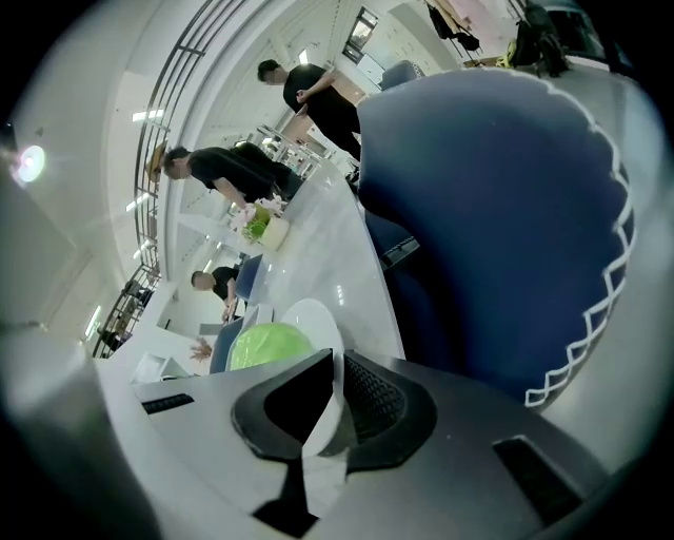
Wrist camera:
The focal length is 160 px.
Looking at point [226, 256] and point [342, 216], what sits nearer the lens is point [342, 216].
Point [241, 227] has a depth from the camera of 47.8 cm.
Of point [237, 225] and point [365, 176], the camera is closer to point [365, 176].
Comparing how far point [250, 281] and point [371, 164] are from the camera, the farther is point [250, 281].
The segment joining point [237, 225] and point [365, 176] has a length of 45.9 cm.
